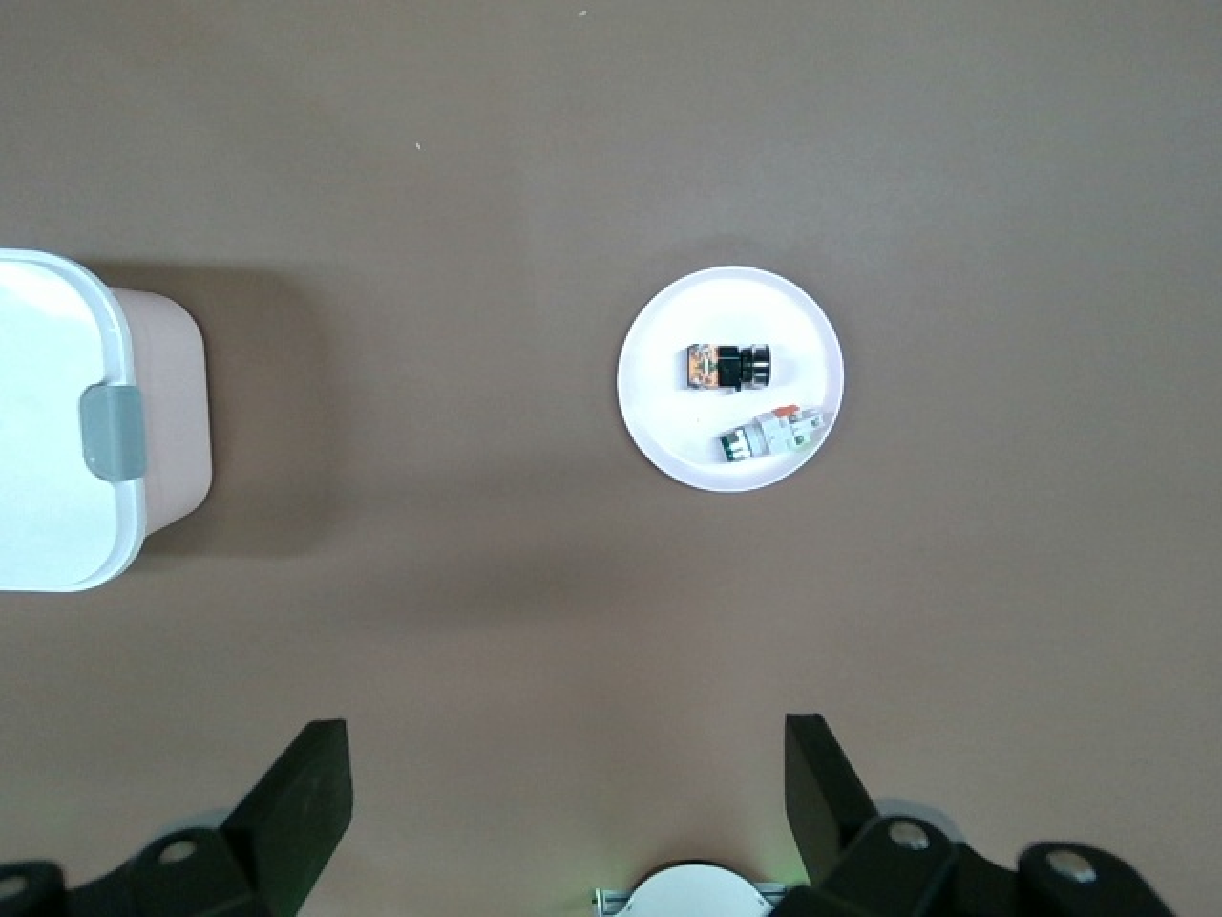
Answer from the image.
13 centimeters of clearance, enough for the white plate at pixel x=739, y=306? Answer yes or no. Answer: no
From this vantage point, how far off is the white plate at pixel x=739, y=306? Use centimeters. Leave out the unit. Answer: 60.8
